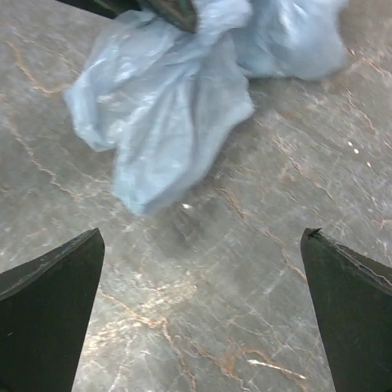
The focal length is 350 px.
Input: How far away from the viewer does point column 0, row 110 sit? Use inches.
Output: Roughly 12.5 inches
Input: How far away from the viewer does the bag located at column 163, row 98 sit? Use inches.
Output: Roughly 8.1 inches
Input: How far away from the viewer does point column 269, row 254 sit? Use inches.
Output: Roughly 9.1 inches
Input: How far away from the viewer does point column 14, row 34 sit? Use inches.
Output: Roughly 14.2 inches
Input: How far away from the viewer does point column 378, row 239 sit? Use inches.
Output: Roughly 9.0 inches
